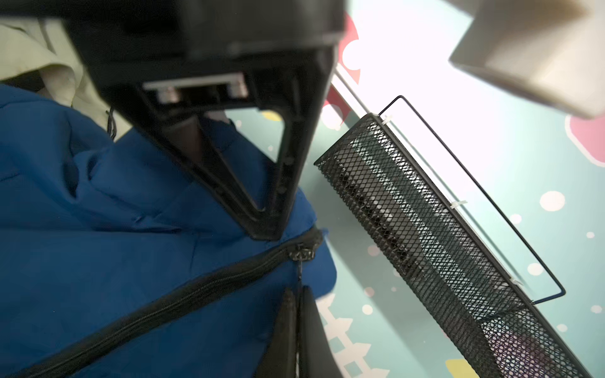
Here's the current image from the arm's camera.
With the surface at (x=459, y=339) set to zero depth, the surface at (x=357, y=276) sits at 7.9in.
From the lens, the surface at (x=392, y=163) is about 8.7in away.
From the viewpoint of this photo, the surface at (x=377, y=290) is 16.9in away.
Measured from the camera, the surface at (x=412, y=345) is 16.6in away.
